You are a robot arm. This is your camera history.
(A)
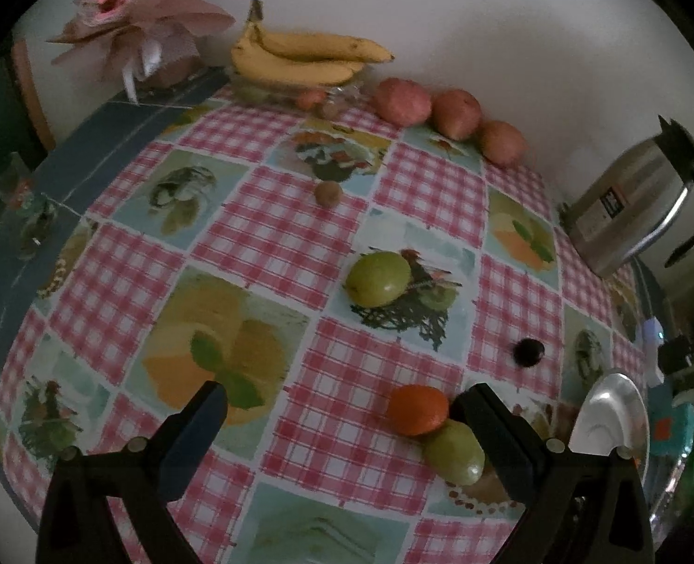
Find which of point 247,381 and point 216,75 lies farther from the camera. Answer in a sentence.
My answer is point 216,75.
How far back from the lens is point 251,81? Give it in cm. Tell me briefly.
28.8 centimetres, roughly.
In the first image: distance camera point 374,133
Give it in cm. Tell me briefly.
Roughly 33.2 centimetres from the viewpoint.
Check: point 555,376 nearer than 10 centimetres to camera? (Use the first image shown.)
no
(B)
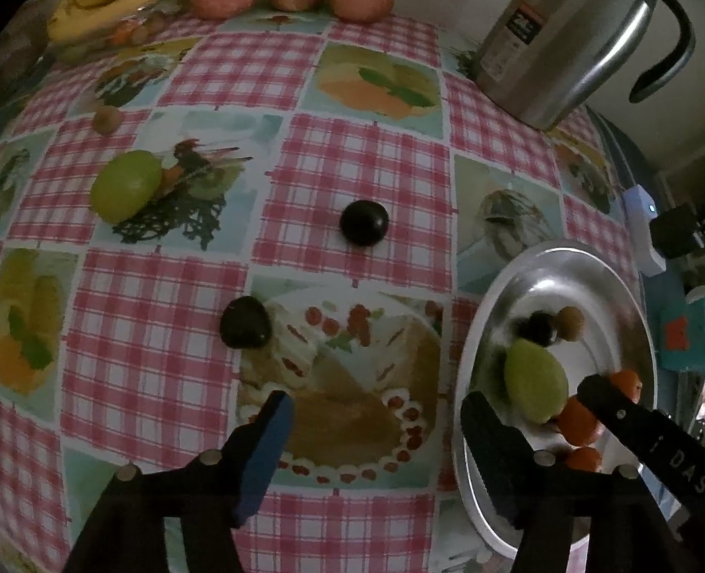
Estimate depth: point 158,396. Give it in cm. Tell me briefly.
Around 14.1 centimetres.
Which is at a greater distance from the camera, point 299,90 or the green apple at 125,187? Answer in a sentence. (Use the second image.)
That would be point 299,90.
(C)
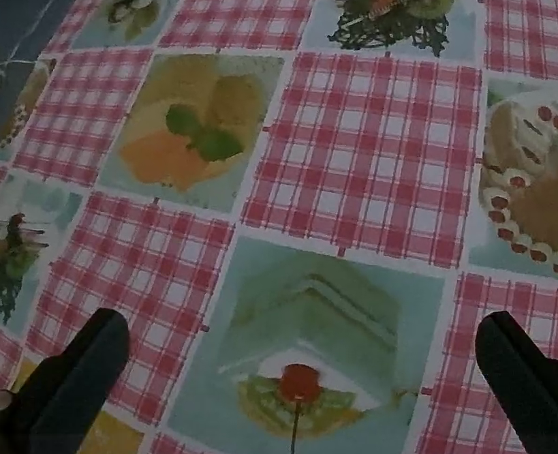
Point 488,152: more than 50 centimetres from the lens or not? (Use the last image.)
no
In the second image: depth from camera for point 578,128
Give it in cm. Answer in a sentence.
I'd say 29.6 centimetres.
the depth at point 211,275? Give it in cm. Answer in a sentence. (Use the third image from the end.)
Point 211,275 sits about 21.1 centimetres away.
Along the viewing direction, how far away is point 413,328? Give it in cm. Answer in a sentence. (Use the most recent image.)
The depth is 19.3 centimetres.
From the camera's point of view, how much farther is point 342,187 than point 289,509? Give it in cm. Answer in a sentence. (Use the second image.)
My estimate is 5.8 centimetres.
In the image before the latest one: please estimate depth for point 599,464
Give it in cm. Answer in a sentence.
It's roughly 14.2 centimetres from the lens.
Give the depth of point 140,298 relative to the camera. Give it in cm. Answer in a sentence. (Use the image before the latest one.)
That's 15.3 centimetres.
